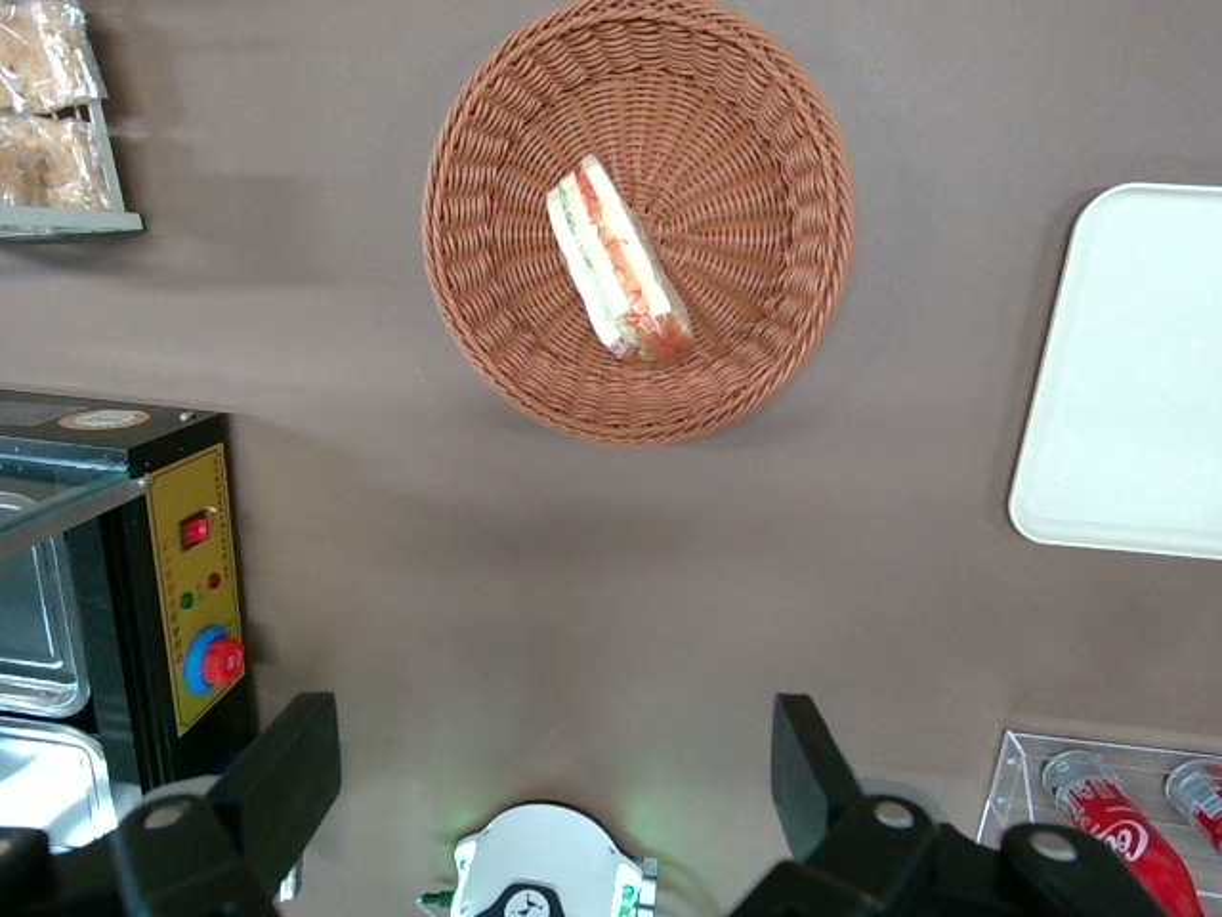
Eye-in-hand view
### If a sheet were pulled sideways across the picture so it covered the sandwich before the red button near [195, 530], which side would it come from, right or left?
right

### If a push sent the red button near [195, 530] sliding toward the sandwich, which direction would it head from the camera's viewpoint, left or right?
right

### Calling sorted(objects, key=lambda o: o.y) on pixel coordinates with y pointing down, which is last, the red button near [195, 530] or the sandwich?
the red button

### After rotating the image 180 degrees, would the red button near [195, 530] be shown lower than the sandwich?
no

